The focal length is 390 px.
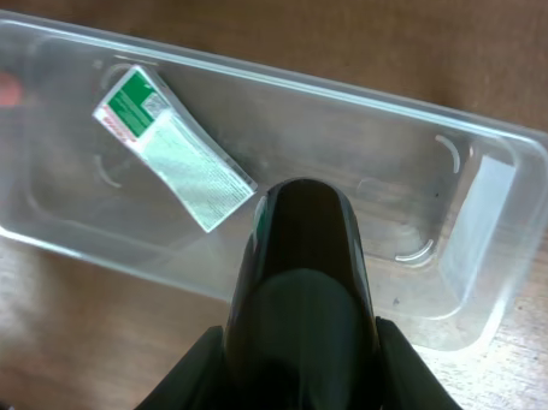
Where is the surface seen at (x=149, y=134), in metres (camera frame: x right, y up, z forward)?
(-0.087, 0.050, 0.276)

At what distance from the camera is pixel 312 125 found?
0.294 metres

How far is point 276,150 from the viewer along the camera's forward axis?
0.303 m

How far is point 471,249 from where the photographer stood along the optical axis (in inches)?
9.83

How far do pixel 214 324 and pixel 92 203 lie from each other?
15.2 cm

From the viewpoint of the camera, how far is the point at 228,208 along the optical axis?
289 mm

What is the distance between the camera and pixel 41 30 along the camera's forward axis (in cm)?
20.7

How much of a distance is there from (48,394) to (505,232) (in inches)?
17.96

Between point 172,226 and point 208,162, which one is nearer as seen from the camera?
point 208,162

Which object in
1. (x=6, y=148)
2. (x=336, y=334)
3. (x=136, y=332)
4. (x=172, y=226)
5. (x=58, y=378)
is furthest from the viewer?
(x=58, y=378)

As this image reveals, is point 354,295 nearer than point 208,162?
Yes

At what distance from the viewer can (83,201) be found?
34.4cm

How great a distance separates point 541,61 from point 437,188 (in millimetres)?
108

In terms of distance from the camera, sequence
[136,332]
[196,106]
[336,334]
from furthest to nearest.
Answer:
[136,332]
[196,106]
[336,334]

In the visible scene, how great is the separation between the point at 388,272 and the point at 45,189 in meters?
0.305

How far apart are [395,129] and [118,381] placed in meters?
0.356

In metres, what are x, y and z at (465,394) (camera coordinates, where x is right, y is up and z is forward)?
(0.167, -0.166, 0.335)

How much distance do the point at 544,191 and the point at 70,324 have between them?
40.5 centimetres

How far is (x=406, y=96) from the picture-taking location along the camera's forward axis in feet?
0.914

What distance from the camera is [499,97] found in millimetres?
269

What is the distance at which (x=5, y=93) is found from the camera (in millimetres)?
242

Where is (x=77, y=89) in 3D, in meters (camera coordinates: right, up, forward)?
(-0.159, 0.094, 0.318)
